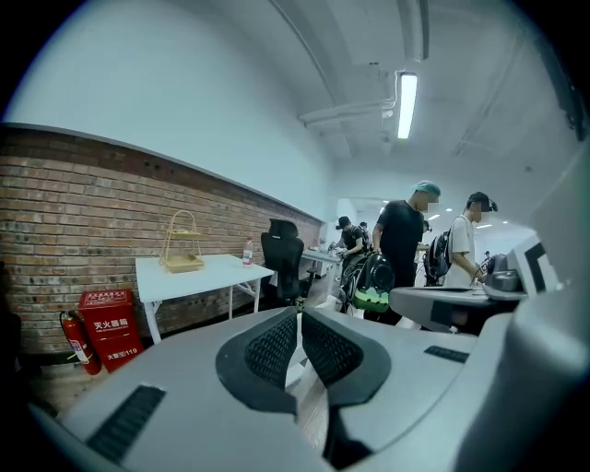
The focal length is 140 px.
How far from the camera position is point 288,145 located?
1.634m

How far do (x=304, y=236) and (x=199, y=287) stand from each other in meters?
2.244

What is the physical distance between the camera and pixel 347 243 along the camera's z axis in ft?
7.500

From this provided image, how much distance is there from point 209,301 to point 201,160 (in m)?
1.239

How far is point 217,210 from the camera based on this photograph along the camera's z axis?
3.754 ft

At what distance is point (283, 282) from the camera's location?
4.551ft

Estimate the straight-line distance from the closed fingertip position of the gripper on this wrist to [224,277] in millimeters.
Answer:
781

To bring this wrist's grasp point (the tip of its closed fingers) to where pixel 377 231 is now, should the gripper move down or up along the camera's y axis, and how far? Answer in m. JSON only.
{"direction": "up", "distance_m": 0.113}

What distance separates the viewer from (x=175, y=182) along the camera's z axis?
79.9cm

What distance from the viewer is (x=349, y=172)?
10.048 ft

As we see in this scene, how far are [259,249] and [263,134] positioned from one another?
1.317 meters

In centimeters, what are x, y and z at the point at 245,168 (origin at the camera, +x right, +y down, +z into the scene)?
(-47.6, -65.2, 117.6)

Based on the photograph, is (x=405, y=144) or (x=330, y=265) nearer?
(x=405, y=144)

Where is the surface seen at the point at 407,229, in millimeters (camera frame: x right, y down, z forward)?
(947, -80, 1024)

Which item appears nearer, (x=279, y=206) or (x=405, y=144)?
(x=279, y=206)

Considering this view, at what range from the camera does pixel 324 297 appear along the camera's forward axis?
239.3 cm

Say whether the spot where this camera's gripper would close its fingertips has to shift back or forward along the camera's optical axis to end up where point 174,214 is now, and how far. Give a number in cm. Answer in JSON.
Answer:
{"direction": "forward", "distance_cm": 72.8}

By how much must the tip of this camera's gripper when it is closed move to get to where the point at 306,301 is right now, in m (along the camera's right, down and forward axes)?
(0.144, 0.971, 2.021)

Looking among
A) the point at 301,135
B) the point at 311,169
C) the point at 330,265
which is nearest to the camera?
the point at 301,135

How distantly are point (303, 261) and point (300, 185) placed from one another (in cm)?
153.2

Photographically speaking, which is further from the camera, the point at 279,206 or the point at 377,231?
the point at 279,206

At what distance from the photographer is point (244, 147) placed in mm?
1112

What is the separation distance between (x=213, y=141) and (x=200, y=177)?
0.999 feet

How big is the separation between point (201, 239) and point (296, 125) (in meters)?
1.921

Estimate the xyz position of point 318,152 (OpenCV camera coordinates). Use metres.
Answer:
(0.408, -1.635, 2.403)

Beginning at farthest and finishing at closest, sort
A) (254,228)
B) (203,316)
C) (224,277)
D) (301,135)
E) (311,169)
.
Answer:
(311,169) > (301,135) > (254,228) > (203,316) > (224,277)

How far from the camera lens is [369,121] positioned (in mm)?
1787
